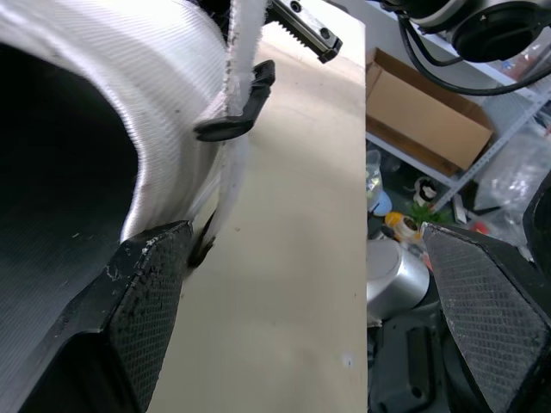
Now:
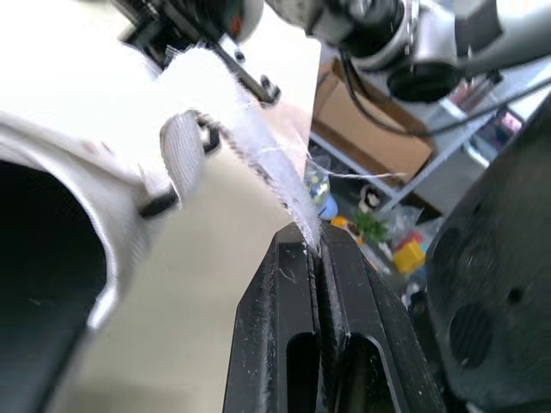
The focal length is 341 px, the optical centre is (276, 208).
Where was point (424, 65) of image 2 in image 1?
[499, 10]
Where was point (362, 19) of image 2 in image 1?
out of view
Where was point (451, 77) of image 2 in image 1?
[533, 18]
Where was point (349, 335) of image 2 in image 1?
on the gripper
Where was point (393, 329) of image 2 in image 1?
on the gripper
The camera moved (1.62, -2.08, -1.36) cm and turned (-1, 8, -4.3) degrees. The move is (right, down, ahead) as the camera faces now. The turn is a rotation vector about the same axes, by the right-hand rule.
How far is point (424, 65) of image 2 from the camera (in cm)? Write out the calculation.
Match in image 1: (499, 10)
Lens distortion: small
Corrected for the turn = (499, 10) rotated by (1, -8, 4.3) degrees = (451, 32)
Disparity in y = 32 - 65 = -33 px
Pixels from centre = 32 - 208 = -176 px
Depth = (focal length * move down - pixels from centre * move ahead) / disparity = (341 * (-2.08) - (-176) * (-1.36)) / (-33) = (-709.28 - 239.36) / (-33) = -948.64 / (-33) = 28.7 cm
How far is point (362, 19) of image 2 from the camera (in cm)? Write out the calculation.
Match in image 1: out of view, so can't triangulate
Estimated depth ≈ 24.0 cm
